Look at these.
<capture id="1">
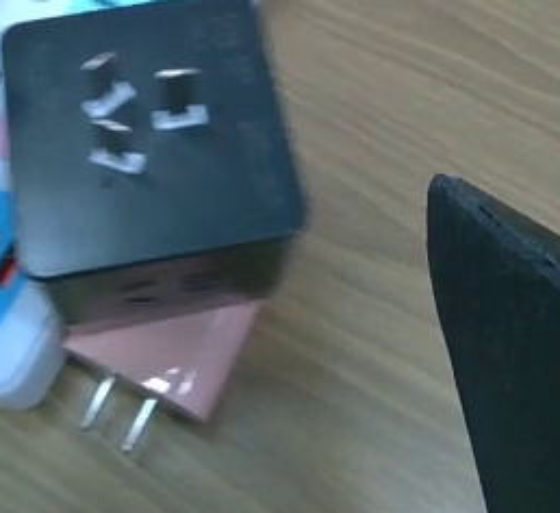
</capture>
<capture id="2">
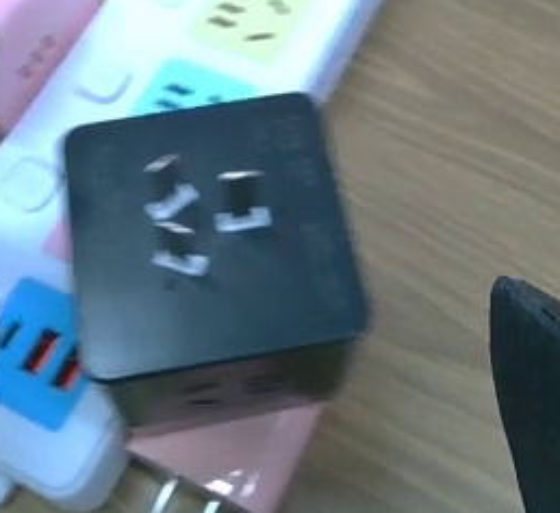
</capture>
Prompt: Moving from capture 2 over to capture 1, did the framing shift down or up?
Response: down

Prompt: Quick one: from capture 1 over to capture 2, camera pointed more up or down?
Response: up

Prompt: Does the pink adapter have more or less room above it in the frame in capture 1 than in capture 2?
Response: less

